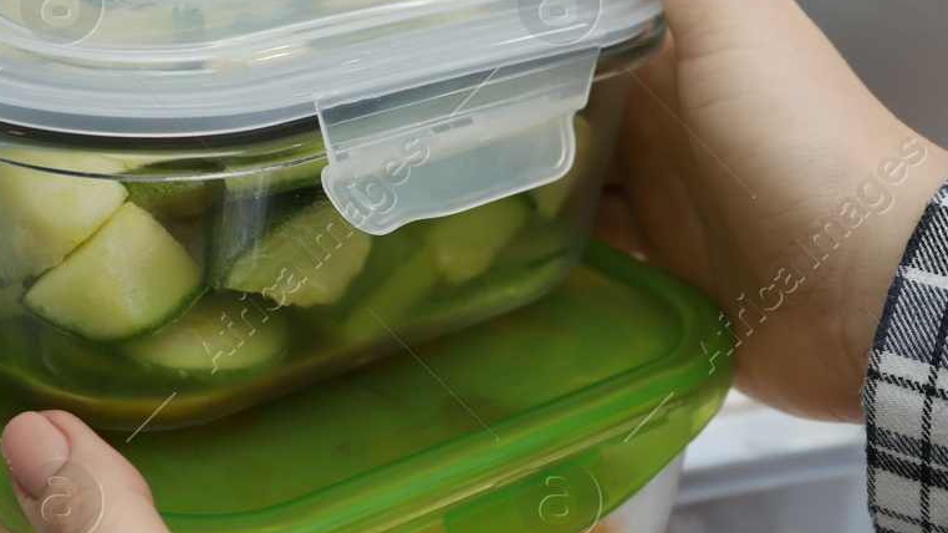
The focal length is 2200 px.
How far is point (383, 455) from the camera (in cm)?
42.6
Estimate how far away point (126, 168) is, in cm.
38.7
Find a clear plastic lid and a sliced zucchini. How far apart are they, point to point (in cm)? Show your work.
Clear plastic lid: at (171, 10), depth ≈ 41.7 cm
Sliced zucchini: at (118, 280), depth ≈ 39.2 cm
Difference across the image ≈ 5.1 cm
Depth difference = 41.7 - 39.2 = 2.5 cm
Total distance = √(difference across the image² + depth difference²) = √(5.1² + 2.5²) = 5.7 cm
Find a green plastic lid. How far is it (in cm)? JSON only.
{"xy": [296, 455], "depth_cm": 42.8}
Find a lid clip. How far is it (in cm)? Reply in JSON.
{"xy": [453, 141], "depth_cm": 41.5}
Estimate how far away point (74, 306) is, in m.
0.394
